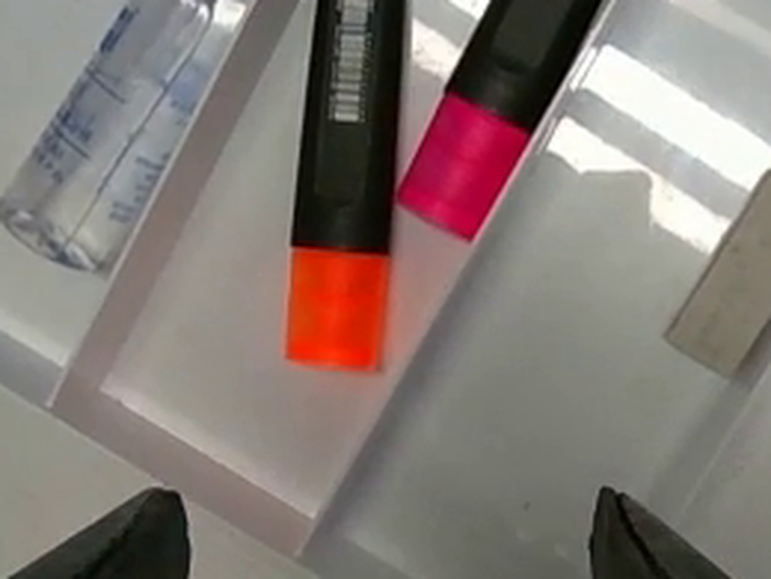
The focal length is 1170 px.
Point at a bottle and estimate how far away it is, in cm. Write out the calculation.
Position in the image: (155, 46)
Edges: (119, 13), (219, 71)
Apparent size = sqrt((219 - 119)**2 + (71 - 13)**2) = 116 px
Physical size ~ 3.0 cm
Distance = focal length * physical size / apparent size = 1170 * 3.0 / 116 = 30.3 cm
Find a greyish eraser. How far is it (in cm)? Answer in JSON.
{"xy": [757, 268], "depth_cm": 30.8}
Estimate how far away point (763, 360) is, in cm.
32.0
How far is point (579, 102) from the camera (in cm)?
31.7
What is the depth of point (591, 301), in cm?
32.4
